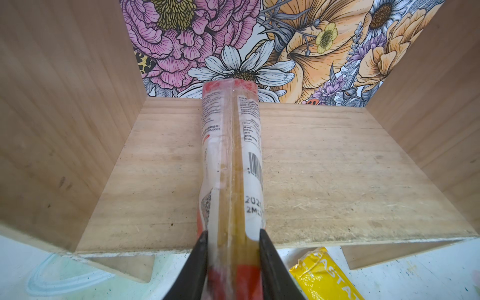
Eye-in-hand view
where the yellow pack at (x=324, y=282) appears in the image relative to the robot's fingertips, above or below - Below
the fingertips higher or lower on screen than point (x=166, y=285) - Higher
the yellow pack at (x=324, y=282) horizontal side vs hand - Right
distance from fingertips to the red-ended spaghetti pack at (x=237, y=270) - 1.6 cm
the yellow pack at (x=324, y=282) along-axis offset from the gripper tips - 9.4 cm
